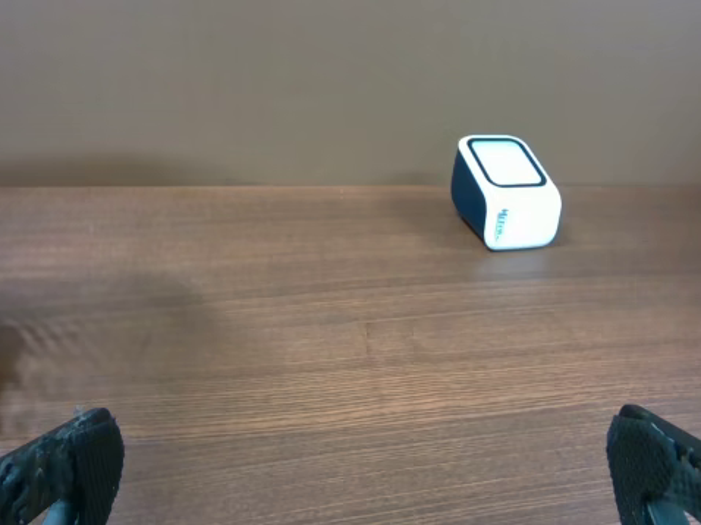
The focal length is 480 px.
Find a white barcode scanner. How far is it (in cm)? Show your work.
Location: (505, 192)
Edge pixels: (452, 192), (558, 192)
Size in pixels = 558 - 452 = 106 px
True size ≈ 11.3 cm
Depth = focal length · true size / size in pixels = 480 · 11.3 / 106 = 51.2 cm
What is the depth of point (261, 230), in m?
0.50
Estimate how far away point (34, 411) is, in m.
0.29
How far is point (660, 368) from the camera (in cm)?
36.3
